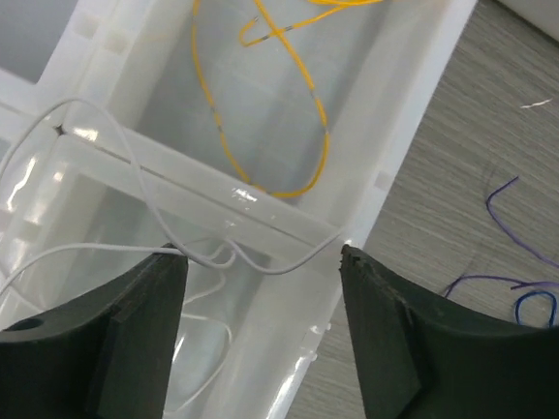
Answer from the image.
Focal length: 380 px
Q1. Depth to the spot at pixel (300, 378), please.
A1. 15.3 centimeters.

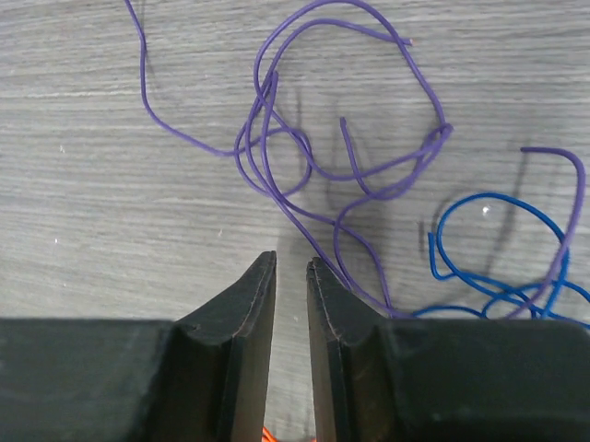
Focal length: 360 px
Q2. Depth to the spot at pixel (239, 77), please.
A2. 15.8 centimeters.

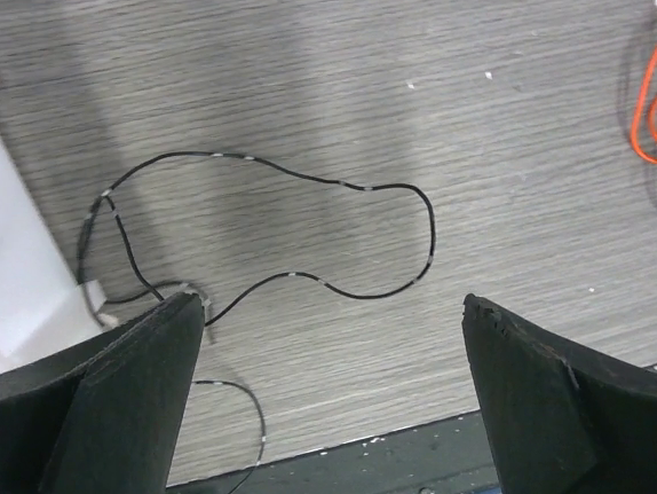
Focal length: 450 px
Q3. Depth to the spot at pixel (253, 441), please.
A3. 23.1 centimeters.

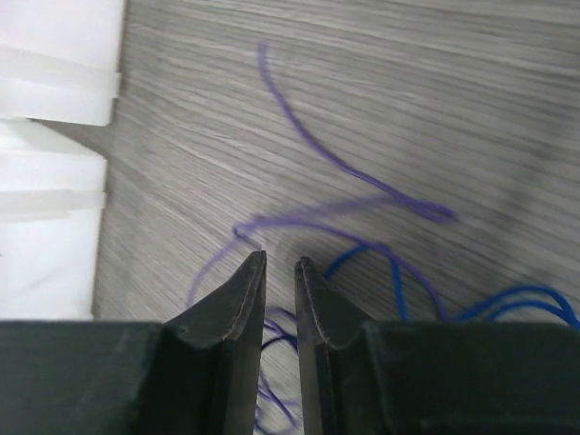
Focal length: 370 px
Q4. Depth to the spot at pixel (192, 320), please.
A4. 8.2 centimeters.

